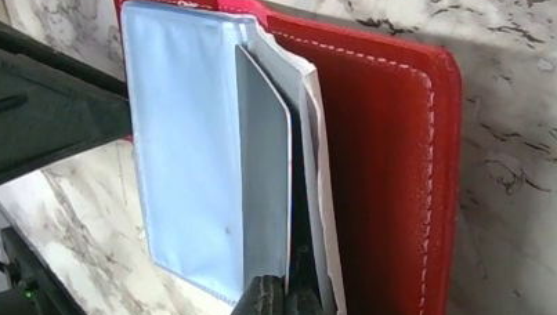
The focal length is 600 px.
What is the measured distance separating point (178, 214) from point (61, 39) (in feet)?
0.432

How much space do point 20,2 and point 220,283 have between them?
0.211m

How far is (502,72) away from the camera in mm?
109

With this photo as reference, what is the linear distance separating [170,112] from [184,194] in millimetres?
28

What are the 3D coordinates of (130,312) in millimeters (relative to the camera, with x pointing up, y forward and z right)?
(-83, 316, -78)

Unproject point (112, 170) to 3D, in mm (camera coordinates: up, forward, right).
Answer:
(-7, 284, -77)

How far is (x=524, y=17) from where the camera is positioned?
4.08 inches

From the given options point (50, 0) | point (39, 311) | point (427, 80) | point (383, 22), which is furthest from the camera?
point (39, 311)

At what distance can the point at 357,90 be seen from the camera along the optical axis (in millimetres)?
126

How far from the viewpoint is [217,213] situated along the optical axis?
192 millimetres

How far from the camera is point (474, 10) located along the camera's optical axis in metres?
0.111

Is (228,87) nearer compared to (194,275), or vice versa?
(228,87)

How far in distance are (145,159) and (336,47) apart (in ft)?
0.336

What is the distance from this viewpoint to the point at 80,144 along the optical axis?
0.211 meters

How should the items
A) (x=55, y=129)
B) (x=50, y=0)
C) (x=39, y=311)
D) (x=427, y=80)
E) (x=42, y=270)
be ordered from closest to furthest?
1. (x=427, y=80)
2. (x=55, y=129)
3. (x=50, y=0)
4. (x=39, y=311)
5. (x=42, y=270)

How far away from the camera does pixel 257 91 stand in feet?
0.533

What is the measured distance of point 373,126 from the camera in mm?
124

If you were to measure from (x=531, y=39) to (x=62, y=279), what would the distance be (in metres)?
0.383

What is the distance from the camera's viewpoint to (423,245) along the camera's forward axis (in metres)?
0.118

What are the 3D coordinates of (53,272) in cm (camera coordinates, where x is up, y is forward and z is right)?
(-8.6, 44.4, -16.6)

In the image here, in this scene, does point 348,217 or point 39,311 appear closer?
point 348,217

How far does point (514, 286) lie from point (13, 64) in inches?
6.49

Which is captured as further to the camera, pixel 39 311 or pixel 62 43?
pixel 39 311
